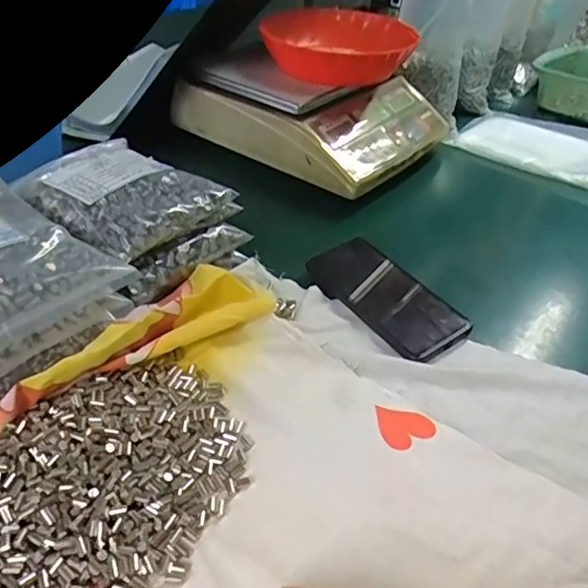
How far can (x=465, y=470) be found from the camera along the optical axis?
38.6 centimetres

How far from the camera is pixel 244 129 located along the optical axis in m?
0.695

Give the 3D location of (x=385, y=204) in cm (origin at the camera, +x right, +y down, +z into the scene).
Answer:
(11.0, -10.8, 64.7)

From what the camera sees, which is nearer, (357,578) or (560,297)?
(357,578)

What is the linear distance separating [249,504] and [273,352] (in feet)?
0.440

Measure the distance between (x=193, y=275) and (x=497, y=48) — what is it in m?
0.722

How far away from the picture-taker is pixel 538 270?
1.889ft

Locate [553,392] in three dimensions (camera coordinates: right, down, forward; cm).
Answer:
(21.7, 8.3, 44.9)

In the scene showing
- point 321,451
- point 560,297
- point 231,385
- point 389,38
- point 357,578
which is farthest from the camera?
point 389,38

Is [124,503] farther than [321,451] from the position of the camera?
No

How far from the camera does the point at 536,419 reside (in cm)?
42.9

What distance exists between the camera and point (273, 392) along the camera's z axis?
42.9cm

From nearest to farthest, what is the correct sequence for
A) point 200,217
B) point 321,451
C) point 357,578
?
point 357,578 → point 321,451 → point 200,217

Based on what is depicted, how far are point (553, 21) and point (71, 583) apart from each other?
42.75 inches

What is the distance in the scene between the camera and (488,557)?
1.106ft

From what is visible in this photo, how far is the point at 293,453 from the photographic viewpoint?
390 millimetres

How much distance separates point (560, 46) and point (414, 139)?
585 millimetres

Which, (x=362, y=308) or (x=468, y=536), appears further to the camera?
(x=362, y=308)

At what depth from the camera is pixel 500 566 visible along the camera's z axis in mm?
334

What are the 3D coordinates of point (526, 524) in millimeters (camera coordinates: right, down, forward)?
(153, 152, 354)

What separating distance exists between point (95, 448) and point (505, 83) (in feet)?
3.103

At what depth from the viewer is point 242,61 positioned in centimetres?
75.8

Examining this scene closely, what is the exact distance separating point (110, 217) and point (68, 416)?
0.535 ft
